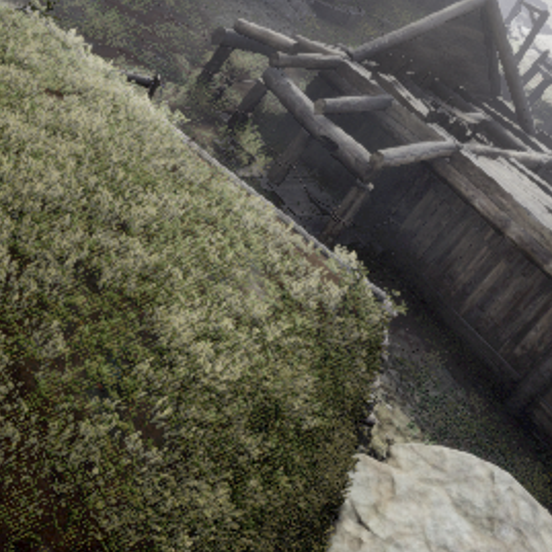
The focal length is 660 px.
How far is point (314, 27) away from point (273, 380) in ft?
73.2

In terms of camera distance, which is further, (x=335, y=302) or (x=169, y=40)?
(x=169, y=40)

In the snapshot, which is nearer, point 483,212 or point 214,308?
point 214,308

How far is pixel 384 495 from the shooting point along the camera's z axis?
10775 millimetres

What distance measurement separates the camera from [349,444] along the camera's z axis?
32.3ft

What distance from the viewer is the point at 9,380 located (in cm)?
624

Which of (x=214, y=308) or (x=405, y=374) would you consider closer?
(x=214, y=308)

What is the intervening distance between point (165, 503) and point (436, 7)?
37211 mm

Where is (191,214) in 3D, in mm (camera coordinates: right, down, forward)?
(-1120, -843, 8644)

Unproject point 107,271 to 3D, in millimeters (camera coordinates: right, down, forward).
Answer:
(-1857, -78, 7265)

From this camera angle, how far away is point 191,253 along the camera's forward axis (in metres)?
8.24

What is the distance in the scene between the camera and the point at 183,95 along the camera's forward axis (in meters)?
18.1

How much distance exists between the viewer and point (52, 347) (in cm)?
651

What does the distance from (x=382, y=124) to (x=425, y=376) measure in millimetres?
6515

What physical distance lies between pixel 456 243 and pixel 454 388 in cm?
336

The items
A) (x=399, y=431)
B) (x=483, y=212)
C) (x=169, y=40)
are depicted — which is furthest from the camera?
(x=169, y=40)

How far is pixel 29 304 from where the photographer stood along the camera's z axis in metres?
6.71

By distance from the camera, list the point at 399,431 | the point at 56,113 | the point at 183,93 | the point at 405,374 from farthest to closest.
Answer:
the point at 183,93 → the point at 405,374 → the point at 399,431 → the point at 56,113

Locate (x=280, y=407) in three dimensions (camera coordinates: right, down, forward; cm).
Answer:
(3, 144, 804)

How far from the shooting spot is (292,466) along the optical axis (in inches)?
320

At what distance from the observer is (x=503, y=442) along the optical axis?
14242 mm

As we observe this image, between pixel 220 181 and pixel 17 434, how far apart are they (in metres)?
4.69

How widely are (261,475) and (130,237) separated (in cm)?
299
